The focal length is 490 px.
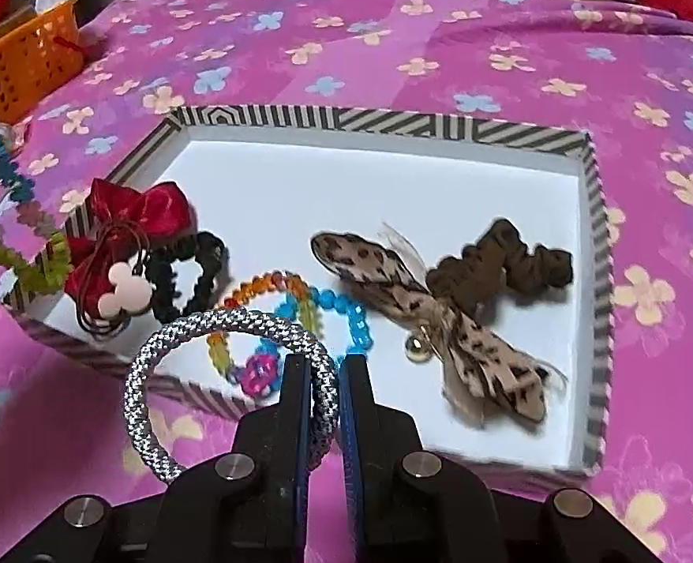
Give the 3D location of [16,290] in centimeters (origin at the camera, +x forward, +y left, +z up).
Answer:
(25.8, 20.8, -0.9)

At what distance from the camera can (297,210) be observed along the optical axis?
1.056ft

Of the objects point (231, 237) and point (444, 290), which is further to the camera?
point (231, 237)

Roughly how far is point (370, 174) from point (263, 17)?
0.408 meters

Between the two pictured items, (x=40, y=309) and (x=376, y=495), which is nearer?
(x=376, y=495)

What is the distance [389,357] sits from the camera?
24.1 centimetres

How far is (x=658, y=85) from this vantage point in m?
0.396

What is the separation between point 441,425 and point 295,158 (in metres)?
0.233

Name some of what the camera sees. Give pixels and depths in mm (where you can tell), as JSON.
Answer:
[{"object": "red bow", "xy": [140, 208], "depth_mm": 314}, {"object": "coloured bead bracelet", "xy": [309, 310]}, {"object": "brown scrunchie", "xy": [507, 271], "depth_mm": 237}, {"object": "leopard bow", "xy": [436, 318], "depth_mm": 232}, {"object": "orange basket", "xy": [25, 58], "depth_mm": 516}, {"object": "black scrunchie", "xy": [187, 283], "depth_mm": 291}]

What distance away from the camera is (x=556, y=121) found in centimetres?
36.7

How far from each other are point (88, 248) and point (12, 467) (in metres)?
0.151

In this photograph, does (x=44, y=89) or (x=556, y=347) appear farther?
(x=44, y=89)

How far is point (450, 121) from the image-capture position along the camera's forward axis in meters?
0.317

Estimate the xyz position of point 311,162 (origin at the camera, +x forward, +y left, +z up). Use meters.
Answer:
(0.356, 0.026, 0.089)

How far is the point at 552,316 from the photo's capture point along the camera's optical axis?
243 mm

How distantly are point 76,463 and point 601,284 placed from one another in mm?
283

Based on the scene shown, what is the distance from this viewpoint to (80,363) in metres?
0.259

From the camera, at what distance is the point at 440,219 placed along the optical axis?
0.300 meters
